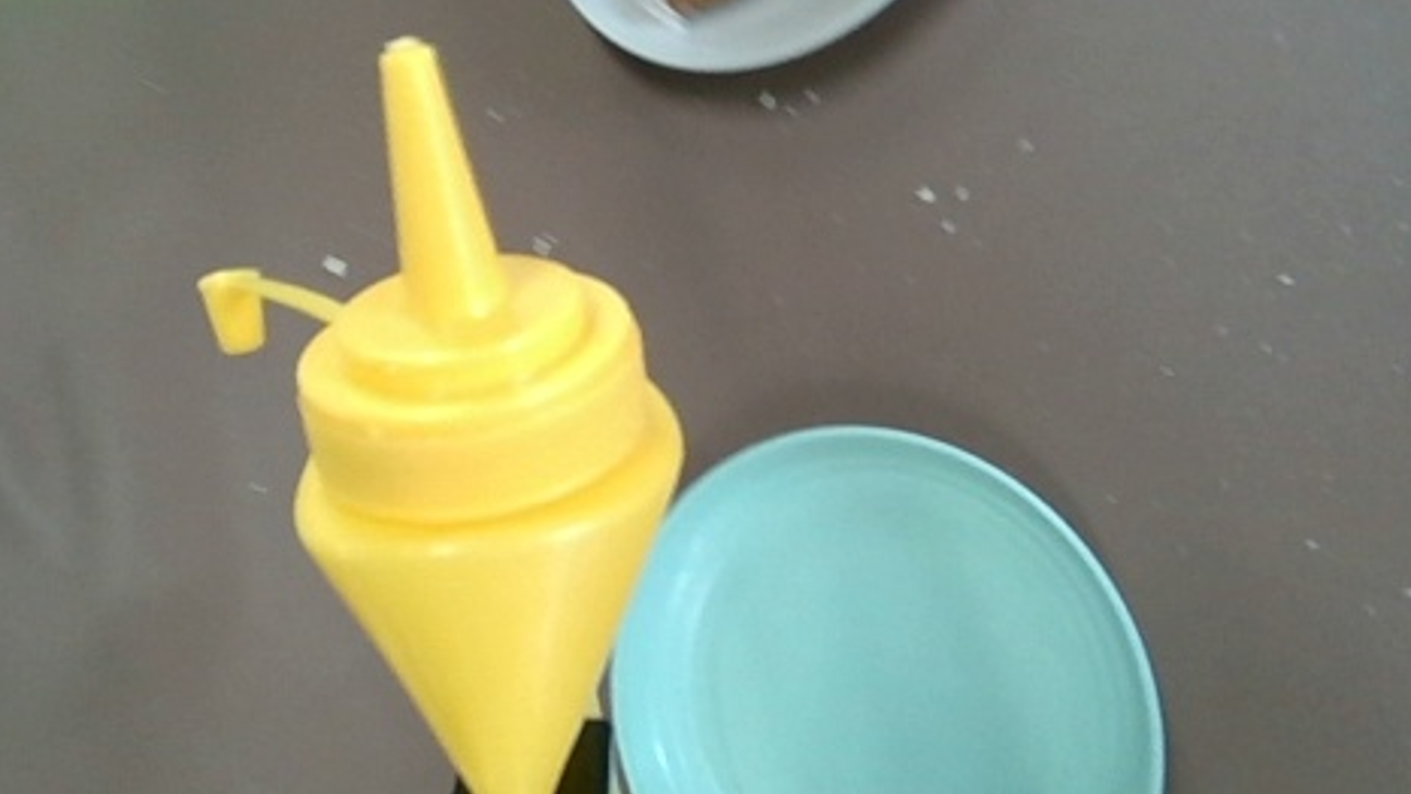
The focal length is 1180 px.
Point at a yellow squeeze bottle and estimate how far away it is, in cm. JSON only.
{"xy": [492, 434], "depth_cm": 11.6}
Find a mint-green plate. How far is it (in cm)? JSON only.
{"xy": [882, 689], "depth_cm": 41.9}
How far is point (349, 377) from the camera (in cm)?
12.1
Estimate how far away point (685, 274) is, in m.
0.48
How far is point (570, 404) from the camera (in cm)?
11.9
